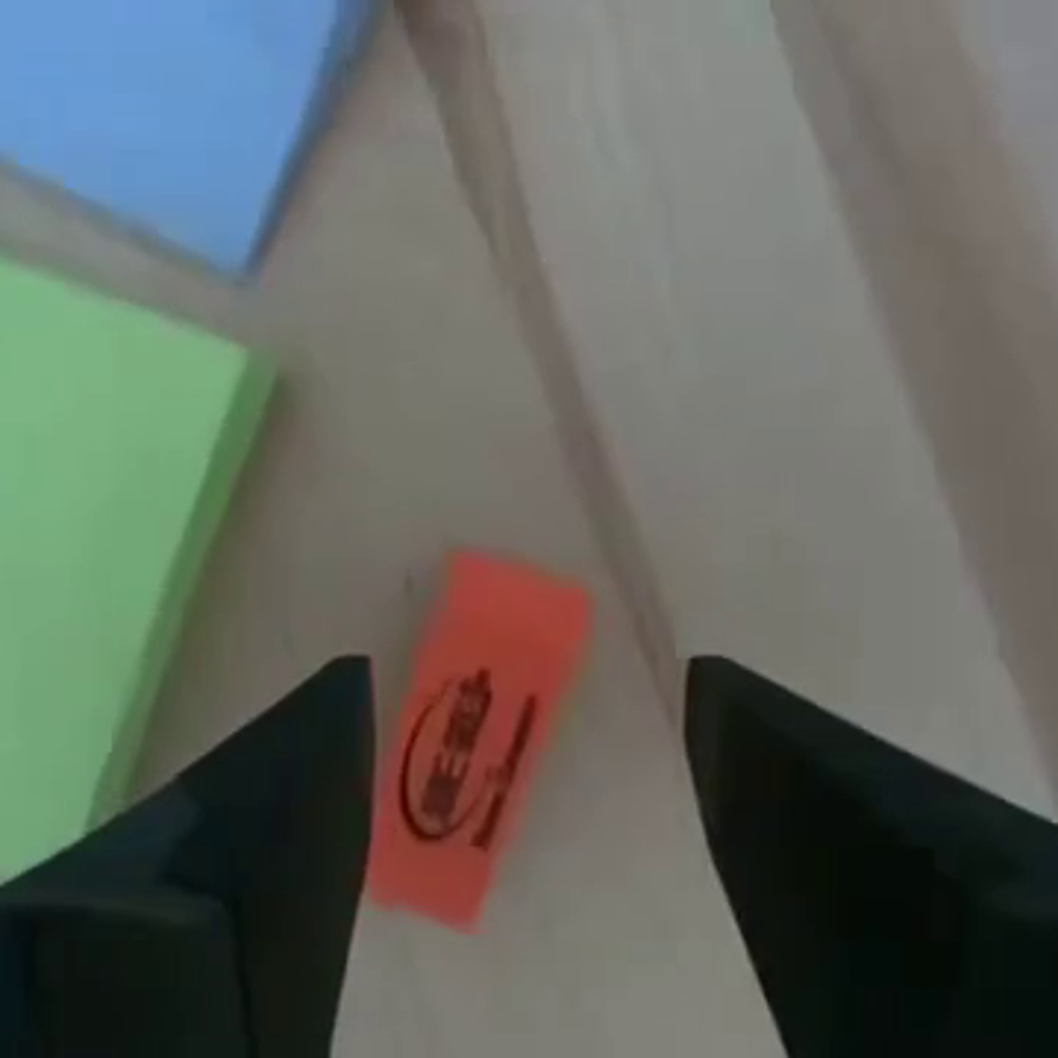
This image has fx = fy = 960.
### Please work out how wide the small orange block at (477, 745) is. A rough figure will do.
19 mm

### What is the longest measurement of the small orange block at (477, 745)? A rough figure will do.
50 mm

